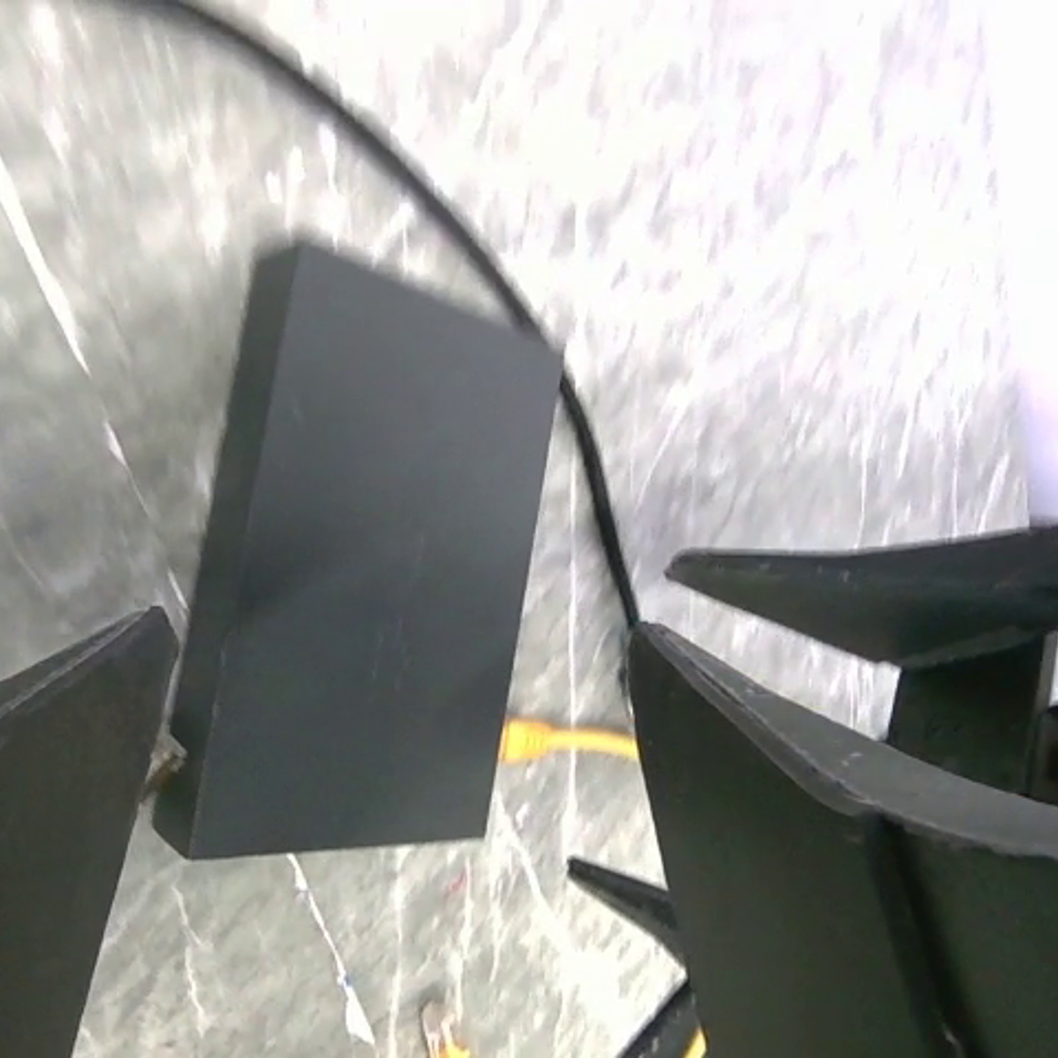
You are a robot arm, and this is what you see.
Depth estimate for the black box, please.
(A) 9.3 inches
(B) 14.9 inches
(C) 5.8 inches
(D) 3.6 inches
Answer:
(A)
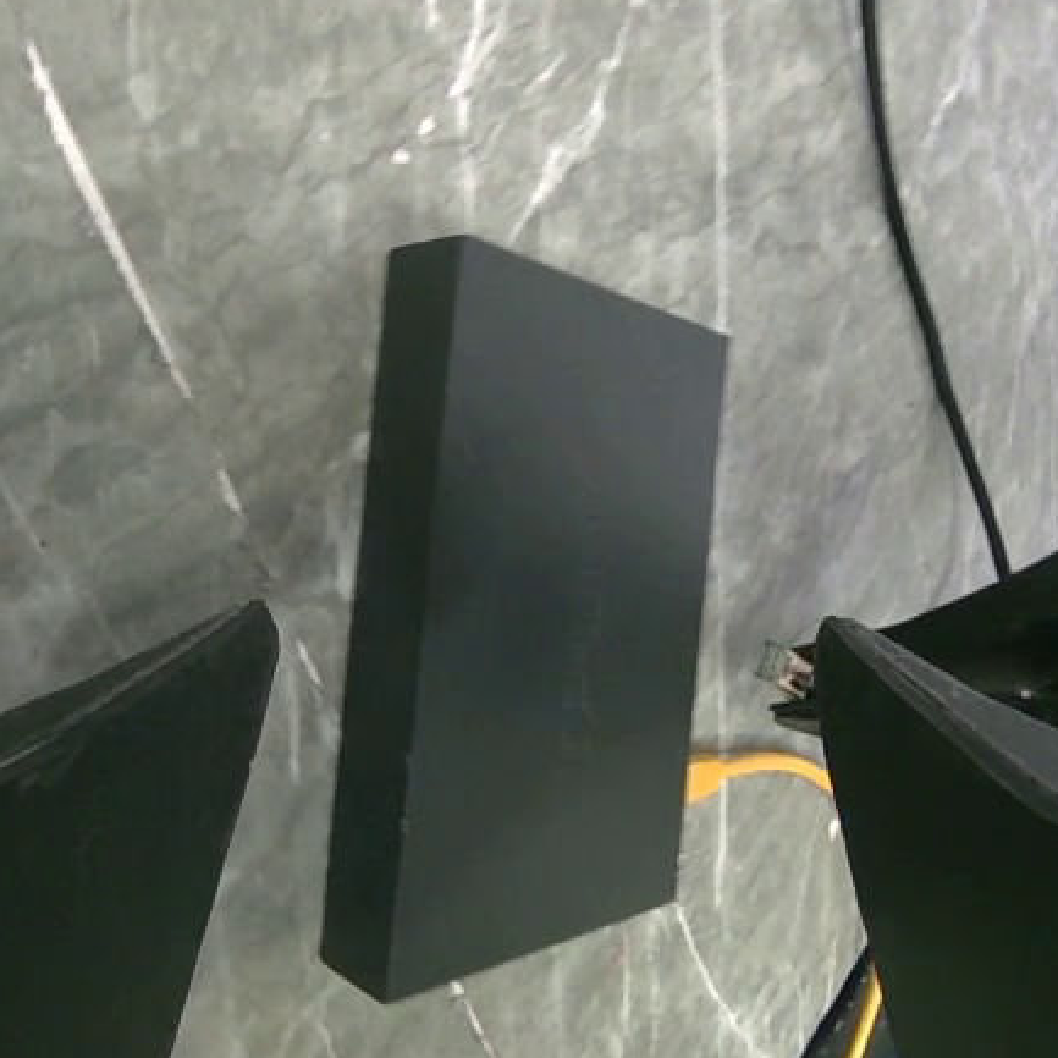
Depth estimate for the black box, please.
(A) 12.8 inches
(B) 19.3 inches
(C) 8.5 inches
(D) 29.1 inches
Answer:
(C)
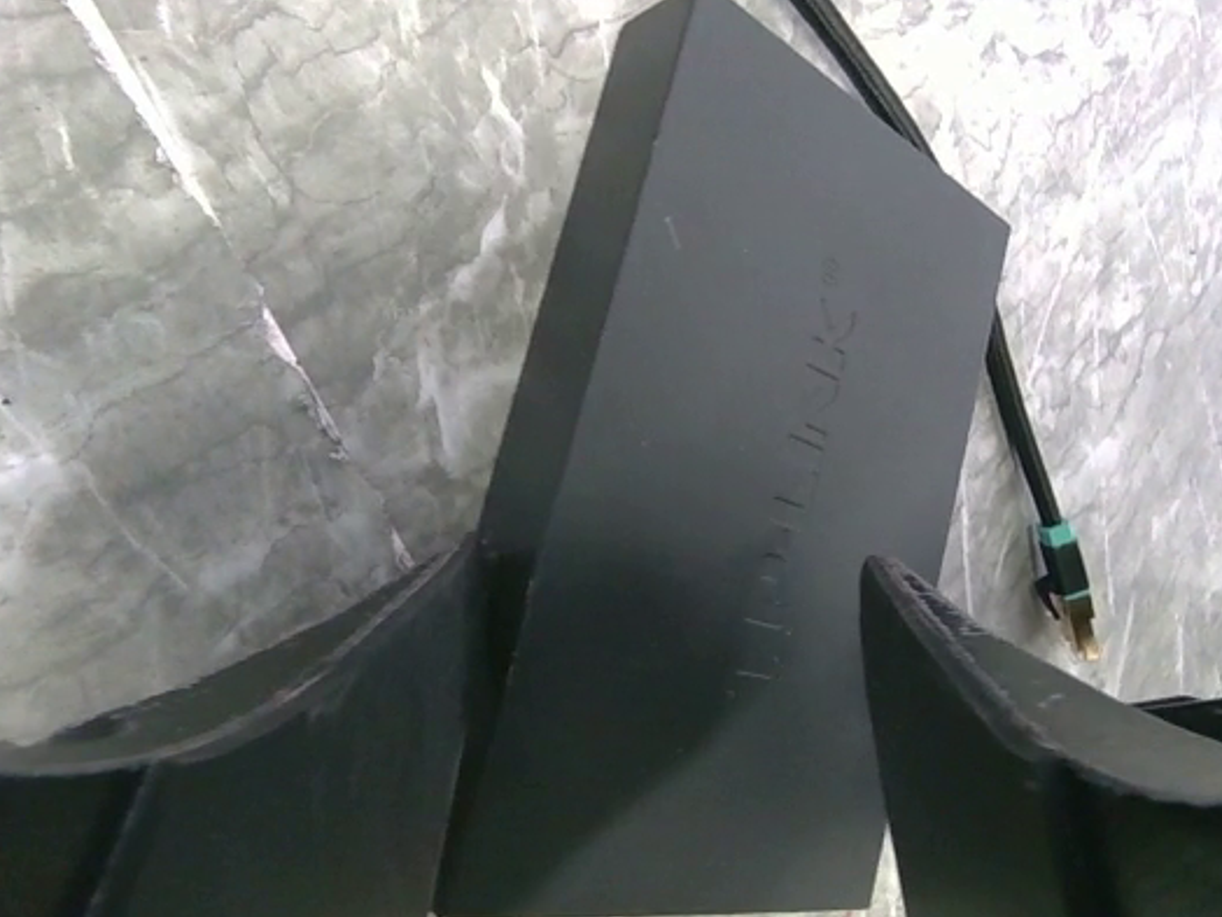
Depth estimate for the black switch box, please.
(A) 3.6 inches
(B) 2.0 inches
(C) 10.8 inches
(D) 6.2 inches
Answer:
(D)
